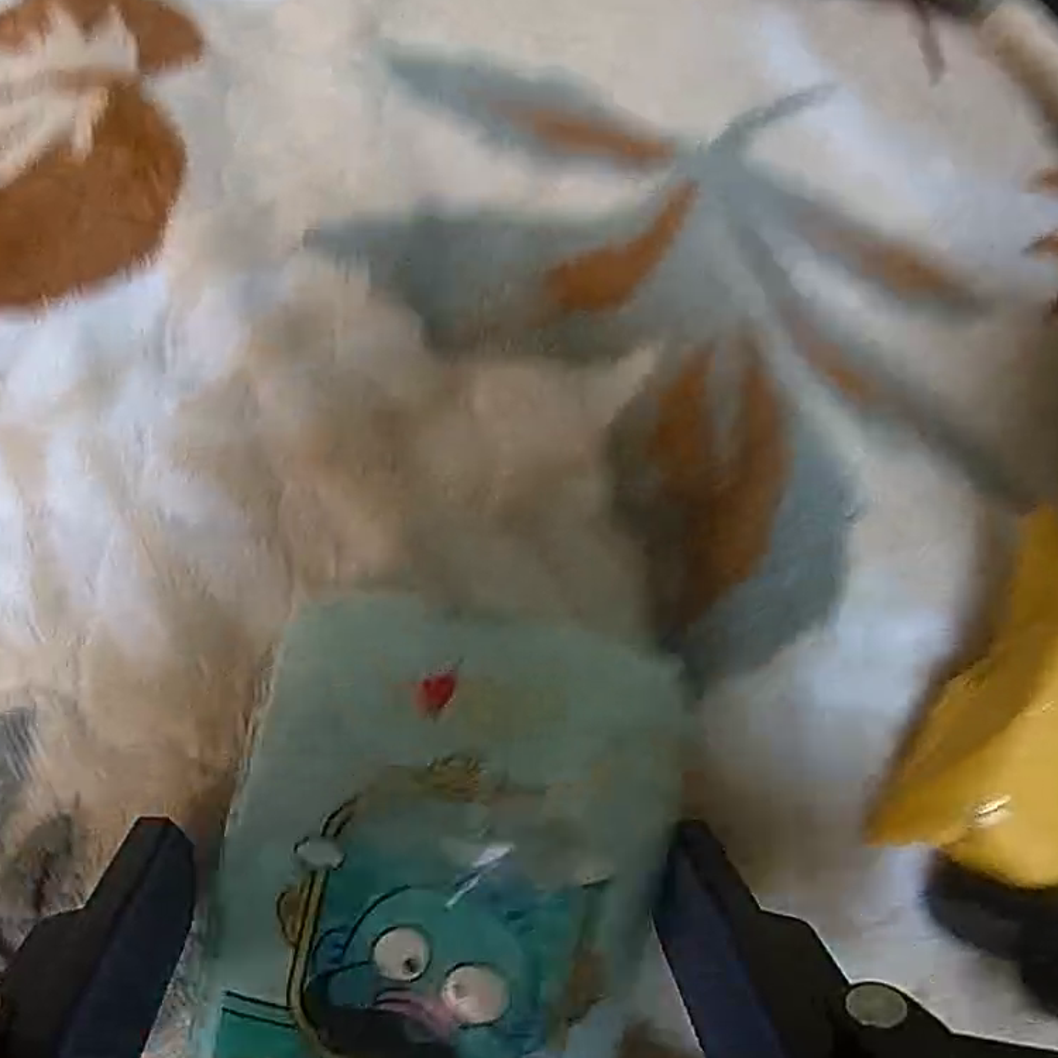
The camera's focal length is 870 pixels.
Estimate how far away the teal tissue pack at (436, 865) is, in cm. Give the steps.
Real size: about 5.6 cm
Edges: (227, 818), (652, 915)
Apparent size = sqrt((652 - 227)^2 + (915 - 818)^2) = 436 px
Distance from the camera = focal length * real size / apparent size = 870 * 5.6 / 436 = 11.2 cm
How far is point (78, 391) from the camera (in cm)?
14.0
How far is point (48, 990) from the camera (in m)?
0.08
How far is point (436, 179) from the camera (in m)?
0.16
